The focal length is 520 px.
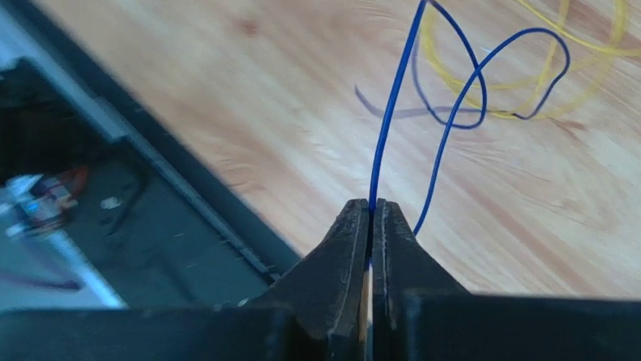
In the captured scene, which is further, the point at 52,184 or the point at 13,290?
the point at 13,290

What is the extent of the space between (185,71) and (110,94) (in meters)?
0.096

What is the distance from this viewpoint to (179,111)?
18.53 inches

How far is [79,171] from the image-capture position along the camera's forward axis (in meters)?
0.512

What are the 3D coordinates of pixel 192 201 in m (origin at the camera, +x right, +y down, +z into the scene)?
(-0.111, 0.018, 0.475)

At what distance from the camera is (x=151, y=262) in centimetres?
48.6

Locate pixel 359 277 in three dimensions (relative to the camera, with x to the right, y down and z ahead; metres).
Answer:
(0.007, 0.016, 0.089)

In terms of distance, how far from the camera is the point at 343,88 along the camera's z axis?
403mm

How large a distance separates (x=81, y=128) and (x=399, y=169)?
1.009 feet

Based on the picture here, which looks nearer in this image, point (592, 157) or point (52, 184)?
point (592, 157)

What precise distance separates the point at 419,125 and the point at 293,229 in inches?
5.22

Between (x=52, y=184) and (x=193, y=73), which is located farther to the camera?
(x=52, y=184)

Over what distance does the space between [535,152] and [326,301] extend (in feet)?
1.009

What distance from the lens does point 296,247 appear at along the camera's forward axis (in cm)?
42.8

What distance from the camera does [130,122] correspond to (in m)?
0.506

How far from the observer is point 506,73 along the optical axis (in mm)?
350

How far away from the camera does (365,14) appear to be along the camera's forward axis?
0.392m
